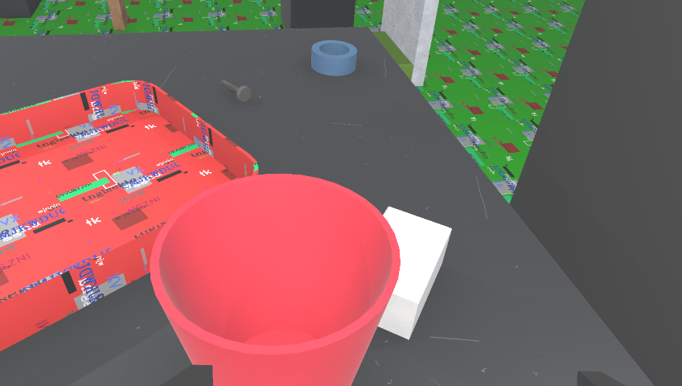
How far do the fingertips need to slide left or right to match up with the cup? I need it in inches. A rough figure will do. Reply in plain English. Roughly 2 in to the left for the cup.
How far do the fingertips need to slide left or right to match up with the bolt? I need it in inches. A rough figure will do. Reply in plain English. Roughly 5 in to the left for the bolt.
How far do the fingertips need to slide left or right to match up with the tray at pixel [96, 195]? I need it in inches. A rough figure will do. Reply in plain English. Roughly 7 in to the left for the tray.
